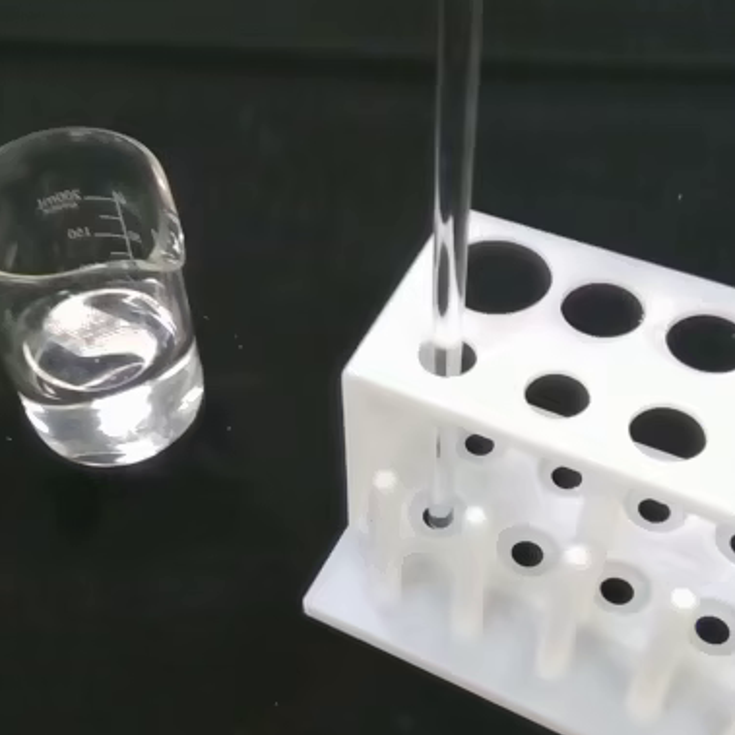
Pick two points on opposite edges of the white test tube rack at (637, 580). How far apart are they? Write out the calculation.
True span ≈ 13.3 cm
Opposite edges: (563, 734), (702, 280)
Apparent span = sqrt((702 - 563)^2 + (734 - 280)^2) = 475 px
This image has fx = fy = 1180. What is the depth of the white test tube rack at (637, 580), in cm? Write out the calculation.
Depth = focal length * true span / apparent span = 1180 * 13.3 / 475 = 33.0 cm
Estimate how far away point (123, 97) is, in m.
0.53
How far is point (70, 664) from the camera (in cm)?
37.2
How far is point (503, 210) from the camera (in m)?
0.47
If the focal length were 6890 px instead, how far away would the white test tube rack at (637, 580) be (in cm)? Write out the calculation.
Depth = focal length * true span / apparent span = 6890 * 13.3 / 475 = 192.9 cm
